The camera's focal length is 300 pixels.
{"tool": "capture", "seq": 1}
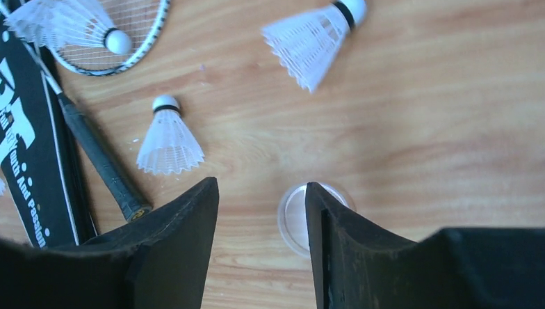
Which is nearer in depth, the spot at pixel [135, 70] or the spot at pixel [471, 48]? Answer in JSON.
{"value": "spot at pixel [471, 48]"}
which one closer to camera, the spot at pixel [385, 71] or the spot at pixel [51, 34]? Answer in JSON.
{"value": "spot at pixel [385, 71]"}
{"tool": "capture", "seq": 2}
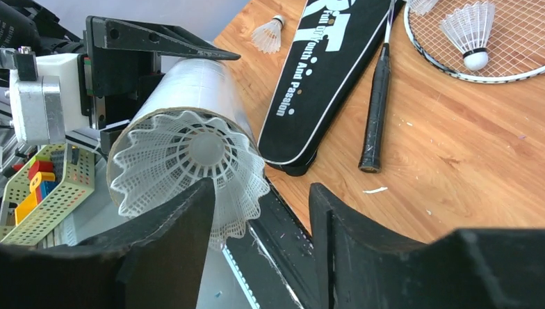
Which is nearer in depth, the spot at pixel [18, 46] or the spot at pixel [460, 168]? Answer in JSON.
{"value": "spot at pixel [18, 46]"}
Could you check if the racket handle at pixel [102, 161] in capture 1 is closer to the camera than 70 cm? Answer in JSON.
{"value": true}
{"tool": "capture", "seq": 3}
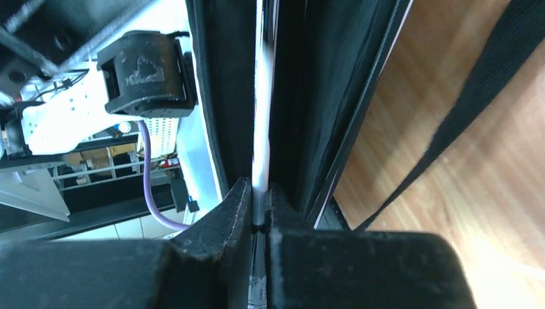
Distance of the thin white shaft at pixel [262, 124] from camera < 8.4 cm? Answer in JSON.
{"value": false}
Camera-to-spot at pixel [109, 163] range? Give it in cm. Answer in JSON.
{"value_cm": 459.1}
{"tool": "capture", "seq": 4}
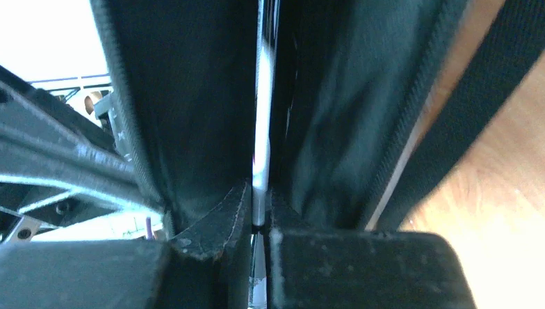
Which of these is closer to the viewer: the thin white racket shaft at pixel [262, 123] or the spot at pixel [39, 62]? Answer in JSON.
{"value": "thin white racket shaft at pixel [262, 123]"}
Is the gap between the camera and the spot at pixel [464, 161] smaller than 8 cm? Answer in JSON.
{"value": false}
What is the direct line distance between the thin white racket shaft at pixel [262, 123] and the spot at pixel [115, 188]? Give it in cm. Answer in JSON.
{"value_cm": 6.6}
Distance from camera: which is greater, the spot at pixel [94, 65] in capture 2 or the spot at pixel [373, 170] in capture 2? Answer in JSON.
{"value": "spot at pixel [373, 170] in capture 2"}
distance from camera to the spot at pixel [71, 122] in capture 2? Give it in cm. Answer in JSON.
{"value_cm": 23.1}
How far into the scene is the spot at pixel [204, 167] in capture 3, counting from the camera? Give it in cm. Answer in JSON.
{"value_cm": 64.0}
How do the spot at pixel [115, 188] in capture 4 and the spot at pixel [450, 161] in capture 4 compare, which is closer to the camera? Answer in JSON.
{"value": "spot at pixel [115, 188] in capture 4"}
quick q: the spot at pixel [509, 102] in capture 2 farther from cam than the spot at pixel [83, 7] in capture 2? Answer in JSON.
{"value": false}
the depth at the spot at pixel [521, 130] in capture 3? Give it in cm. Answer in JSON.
{"value_cm": 12.8}
